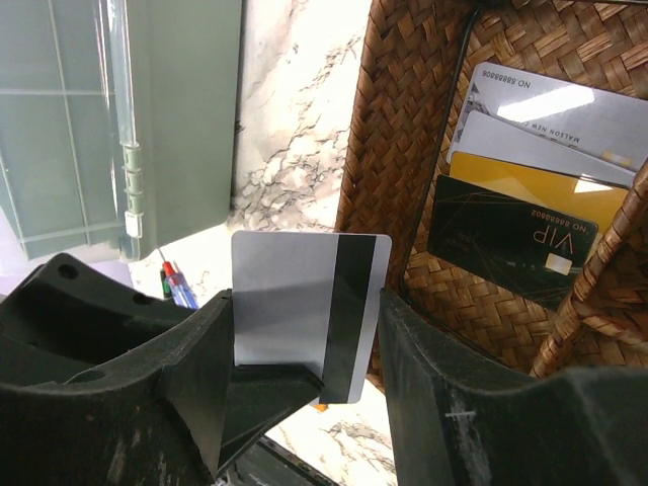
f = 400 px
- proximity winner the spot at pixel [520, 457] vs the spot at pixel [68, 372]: the spot at pixel [520, 457]
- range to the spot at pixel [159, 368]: 3 inches
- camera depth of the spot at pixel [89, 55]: 11 inches
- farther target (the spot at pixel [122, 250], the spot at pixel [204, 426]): the spot at pixel [122, 250]
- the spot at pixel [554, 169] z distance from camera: 7 inches
